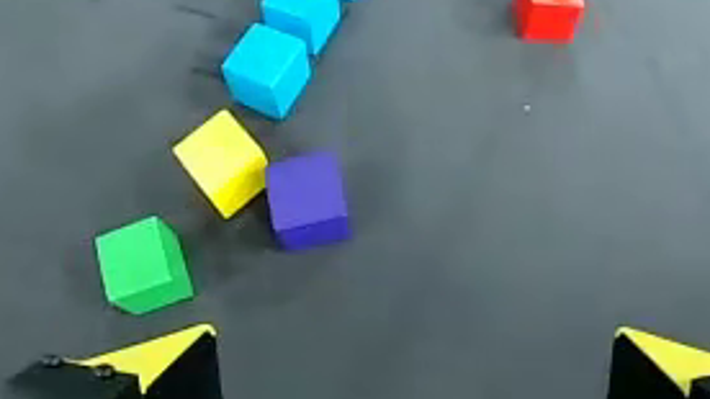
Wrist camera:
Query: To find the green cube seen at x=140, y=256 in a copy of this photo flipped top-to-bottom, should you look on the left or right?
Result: left
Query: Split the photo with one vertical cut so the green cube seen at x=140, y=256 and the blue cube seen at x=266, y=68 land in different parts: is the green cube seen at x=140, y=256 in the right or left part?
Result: left
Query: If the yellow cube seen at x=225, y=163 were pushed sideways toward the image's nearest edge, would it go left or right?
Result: left
